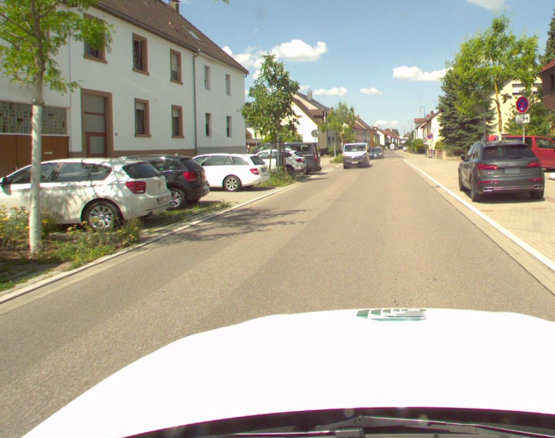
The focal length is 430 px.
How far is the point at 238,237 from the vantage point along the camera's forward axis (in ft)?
26.6

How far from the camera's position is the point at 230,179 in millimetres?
17208

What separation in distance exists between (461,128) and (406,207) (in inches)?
1391

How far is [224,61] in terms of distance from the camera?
101 feet

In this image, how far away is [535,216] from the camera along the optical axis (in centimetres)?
800

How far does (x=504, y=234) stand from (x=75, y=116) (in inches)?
664

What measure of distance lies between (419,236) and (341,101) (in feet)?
144

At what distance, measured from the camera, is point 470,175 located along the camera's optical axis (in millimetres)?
11183

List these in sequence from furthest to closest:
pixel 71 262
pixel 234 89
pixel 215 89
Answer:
pixel 234 89 → pixel 215 89 → pixel 71 262

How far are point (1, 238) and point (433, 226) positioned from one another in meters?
6.38

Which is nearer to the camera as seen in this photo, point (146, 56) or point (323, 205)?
point (323, 205)

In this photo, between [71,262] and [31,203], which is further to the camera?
[31,203]

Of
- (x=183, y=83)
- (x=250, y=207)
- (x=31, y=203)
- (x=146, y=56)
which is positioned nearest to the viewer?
(x=31, y=203)

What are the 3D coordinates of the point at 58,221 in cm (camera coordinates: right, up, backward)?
(-368, 5, -894)

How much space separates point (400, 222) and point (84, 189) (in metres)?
6.18

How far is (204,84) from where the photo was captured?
28.9 metres

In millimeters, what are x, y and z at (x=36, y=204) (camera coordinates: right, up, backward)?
(-4367, 368, -9667)

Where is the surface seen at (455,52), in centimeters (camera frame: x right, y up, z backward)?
(720, 665, -1580)

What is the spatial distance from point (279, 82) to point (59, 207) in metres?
12.4

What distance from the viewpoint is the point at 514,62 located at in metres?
12.8

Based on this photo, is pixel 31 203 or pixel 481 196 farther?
pixel 481 196

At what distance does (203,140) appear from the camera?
28.9 metres

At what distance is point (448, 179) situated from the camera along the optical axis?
18171 mm
